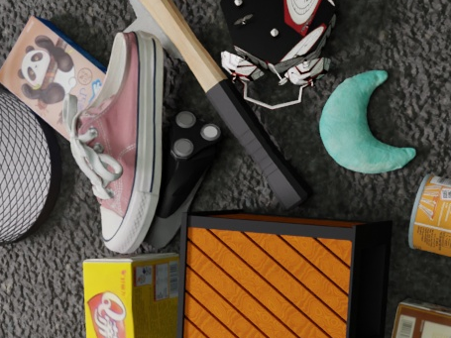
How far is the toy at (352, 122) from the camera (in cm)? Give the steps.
Edge pixels: (347, 78), (381, 173)
True span across the view ~ 10.3 cm
Span in pixels = sqrt((381 - 347)**2 + (173 - 78)**2) = 101 px
Focal length ~ 910 px
Distance = focal length * true span / span in pixels = 910 * 10.3 / 101 = 92.8 cm
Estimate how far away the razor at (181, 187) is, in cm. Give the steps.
Edge pixels: (201, 118), (147, 245)
True span across the view ~ 15.0 cm
Span in pixels = sqrt((201 - 147)**2 + (245 - 118)**2) = 138 px
Distance = focal length * true span / span in pixels = 910 * 15.0 / 138 = 98.9 cm
